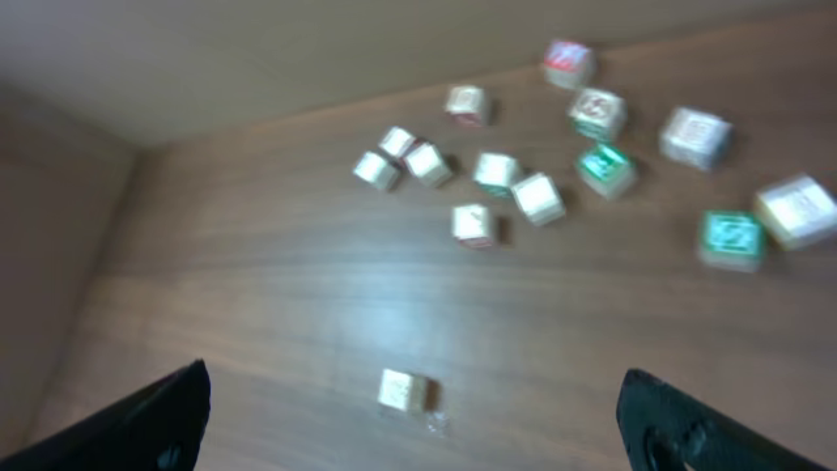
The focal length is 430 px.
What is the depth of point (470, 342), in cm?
39.5
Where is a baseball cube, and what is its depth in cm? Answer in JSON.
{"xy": [606, 165], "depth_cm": 35.7}
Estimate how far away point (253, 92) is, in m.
0.622
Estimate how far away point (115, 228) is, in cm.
83.7
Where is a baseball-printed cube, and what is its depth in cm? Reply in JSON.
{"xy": [730, 230], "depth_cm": 29.6}
